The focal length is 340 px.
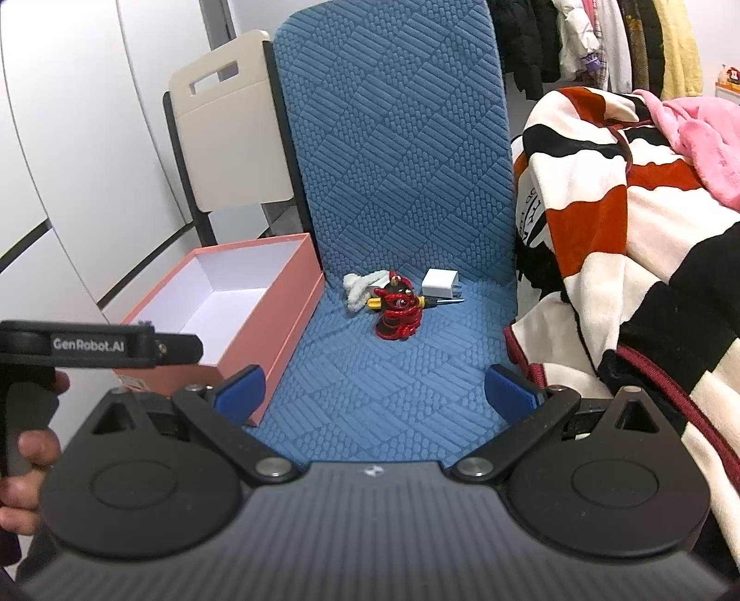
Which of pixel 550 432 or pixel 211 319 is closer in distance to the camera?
pixel 550 432

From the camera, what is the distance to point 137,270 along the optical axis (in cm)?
68.7

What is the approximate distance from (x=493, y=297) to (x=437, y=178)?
209 mm

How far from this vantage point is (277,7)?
1.20 meters

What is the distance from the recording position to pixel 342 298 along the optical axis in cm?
61.3

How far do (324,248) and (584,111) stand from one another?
0.54 m

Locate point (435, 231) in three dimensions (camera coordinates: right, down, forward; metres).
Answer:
(0.099, -0.096, 0.547)

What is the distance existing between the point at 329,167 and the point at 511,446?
21.36 inches

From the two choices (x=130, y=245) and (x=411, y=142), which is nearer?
(x=411, y=142)

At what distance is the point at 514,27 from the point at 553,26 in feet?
0.62

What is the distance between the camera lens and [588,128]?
0.41 metres

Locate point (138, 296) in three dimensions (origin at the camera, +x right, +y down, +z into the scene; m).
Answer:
(-0.577, 0.014, 0.696)

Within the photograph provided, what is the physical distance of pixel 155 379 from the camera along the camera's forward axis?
403 millimetres

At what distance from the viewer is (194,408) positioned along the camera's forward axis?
2.89 inches

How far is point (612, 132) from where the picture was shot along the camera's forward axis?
1.314ft

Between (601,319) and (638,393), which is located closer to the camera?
(638,393)

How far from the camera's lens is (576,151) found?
36.5cm

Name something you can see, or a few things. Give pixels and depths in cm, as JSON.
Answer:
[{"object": "screwdriver", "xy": [445, 301], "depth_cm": 54.1}, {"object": "striped blanket", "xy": [601, 221], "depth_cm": 26.5}, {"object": "figurine", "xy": [397, 308], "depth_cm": 46.9}]
